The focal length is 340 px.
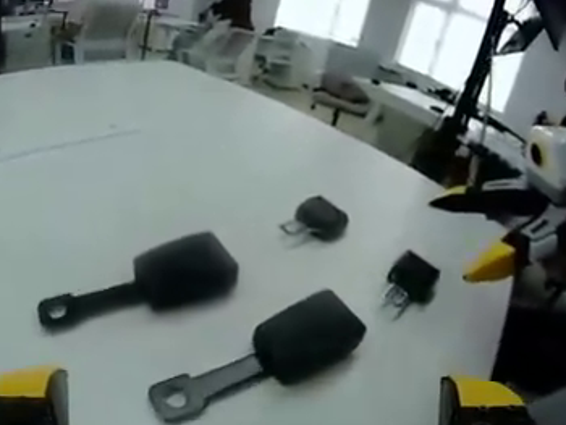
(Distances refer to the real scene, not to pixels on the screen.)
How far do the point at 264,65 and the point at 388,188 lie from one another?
4110 millimetres

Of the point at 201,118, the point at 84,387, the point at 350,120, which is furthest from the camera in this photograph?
the point at 350,120

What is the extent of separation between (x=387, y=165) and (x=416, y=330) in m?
0.46

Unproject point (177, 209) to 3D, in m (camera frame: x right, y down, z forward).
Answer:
(-0.114, -0.004, 0.359)

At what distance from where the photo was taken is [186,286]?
24.3 cm

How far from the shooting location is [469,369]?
10.43 inches

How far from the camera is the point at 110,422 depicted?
0.15 meters

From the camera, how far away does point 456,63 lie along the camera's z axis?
3.94 metres

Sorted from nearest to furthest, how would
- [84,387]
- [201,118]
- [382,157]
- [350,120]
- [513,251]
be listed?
[84,387]
[513,251]
[201,118]
[382,157]
[350,120]

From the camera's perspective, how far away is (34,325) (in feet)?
0.61

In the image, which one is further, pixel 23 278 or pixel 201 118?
pixel 201 118

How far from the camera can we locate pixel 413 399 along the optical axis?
0.743ft

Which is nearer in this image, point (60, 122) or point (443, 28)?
point (60, 122)

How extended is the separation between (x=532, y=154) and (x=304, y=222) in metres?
0.27

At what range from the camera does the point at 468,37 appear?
3741 mm

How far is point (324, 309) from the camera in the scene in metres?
0.25

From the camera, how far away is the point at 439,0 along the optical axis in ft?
12.40

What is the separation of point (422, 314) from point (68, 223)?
0.36 m

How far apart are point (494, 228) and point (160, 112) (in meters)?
0.69

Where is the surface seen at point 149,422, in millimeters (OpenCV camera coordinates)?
(-75, 124, 163)

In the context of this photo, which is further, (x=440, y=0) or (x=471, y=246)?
(x=440, y=0)

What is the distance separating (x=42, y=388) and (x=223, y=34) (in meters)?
3.10

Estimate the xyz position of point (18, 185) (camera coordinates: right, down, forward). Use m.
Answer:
(-0.301, -0.033, 0.308)
